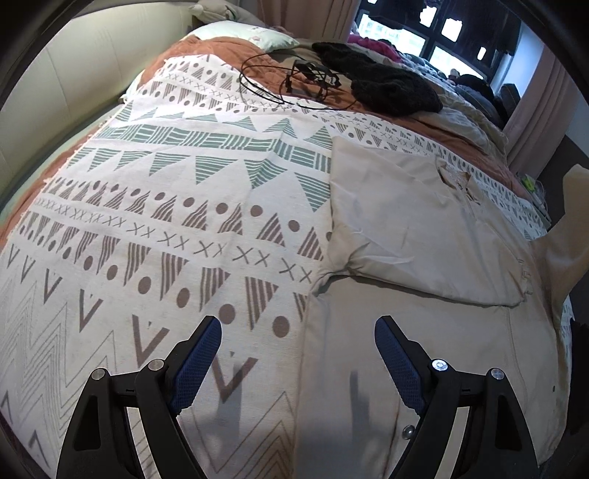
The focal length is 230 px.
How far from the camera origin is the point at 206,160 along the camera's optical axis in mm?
300

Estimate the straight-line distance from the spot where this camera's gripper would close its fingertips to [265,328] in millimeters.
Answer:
59

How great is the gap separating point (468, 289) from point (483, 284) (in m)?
0.06

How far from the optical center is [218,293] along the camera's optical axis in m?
0.19

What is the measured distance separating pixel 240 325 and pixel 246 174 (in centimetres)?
20.5

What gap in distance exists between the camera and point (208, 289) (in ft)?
0.61

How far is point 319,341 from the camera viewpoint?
17.9 centimetres

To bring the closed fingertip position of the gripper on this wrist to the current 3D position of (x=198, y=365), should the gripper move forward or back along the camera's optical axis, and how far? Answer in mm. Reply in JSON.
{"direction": "back", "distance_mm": 46}

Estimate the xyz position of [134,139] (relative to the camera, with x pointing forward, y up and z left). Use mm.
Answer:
(311, 225, 312)

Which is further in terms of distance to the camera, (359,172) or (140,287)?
(359,172)

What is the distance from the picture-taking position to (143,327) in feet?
0.51

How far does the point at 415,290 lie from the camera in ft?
0.77

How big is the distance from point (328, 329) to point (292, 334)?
1.28 inches

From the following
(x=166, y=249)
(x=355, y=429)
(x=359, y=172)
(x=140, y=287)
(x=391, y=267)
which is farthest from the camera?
(x=359, y=172)

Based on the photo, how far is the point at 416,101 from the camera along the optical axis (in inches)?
22.31

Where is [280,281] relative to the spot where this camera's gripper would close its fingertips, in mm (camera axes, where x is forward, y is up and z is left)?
(76, 12, 14)

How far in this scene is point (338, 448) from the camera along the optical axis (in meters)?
0.13

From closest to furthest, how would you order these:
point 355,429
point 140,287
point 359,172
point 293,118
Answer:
point 355,429, point 140,287, point 359,172, point 293,118

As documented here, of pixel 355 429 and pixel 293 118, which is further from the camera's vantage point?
pixel 293 118

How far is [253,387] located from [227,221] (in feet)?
0.55

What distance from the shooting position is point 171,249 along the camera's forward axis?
20.4 cm

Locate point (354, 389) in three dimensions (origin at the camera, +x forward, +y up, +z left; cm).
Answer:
(16.0, -11.1, -4.9)

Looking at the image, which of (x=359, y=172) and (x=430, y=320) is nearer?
(x=430, y=320)

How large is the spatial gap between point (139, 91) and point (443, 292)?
76.2cm

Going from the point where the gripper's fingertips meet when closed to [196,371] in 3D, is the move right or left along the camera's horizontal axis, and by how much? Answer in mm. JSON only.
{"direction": "left", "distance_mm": 42}

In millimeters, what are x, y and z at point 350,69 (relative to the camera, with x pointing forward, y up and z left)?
(647, 734, -216)

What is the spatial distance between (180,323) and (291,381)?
0.10m
